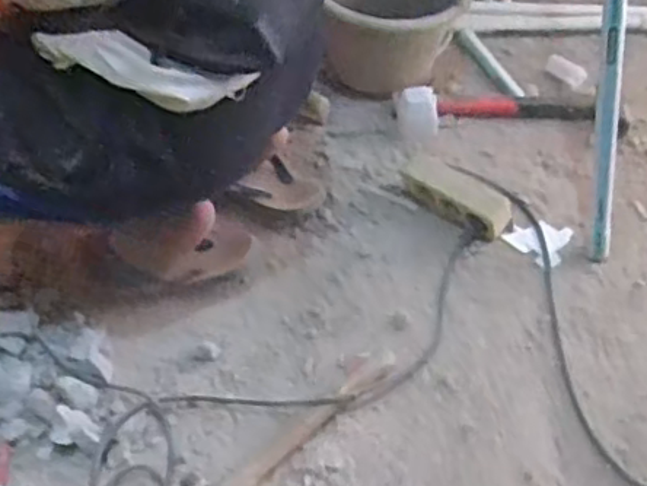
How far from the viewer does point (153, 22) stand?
30.87 inches

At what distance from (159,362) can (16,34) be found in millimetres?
386

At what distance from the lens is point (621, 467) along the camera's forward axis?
85.2 cm

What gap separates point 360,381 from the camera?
3.048ft

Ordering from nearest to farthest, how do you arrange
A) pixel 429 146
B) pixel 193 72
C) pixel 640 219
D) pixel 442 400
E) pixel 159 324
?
pixel 193 72 → pixel 442 400 → pixel 159 324 → pixel 640 219 → pixel 429 146

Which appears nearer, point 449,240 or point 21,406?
point 21,406

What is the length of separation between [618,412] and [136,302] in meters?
0.60

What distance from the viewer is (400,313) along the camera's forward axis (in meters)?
1.02

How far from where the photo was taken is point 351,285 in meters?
1.05

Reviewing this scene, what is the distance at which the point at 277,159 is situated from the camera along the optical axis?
47.95 inches

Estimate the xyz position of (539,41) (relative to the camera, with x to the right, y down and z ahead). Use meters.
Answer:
(0.389, -0.361, 1.483)

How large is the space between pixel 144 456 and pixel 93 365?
0.15 m

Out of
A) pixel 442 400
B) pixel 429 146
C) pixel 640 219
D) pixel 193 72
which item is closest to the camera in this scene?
pixel 193 72

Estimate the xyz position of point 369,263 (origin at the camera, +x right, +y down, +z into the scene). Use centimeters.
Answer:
(6.0, 2.7, 108.1)

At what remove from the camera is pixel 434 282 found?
3.464 feet

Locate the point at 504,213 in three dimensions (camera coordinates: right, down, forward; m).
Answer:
(0.244, -0.039, 1.101)

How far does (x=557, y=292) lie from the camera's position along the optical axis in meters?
1.05

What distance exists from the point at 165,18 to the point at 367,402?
45.2cm

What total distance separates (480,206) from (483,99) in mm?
285

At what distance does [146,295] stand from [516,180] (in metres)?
0.56

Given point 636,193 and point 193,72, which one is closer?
point 193,72

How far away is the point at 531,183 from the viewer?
3.997 feet

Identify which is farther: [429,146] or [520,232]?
[429,146]
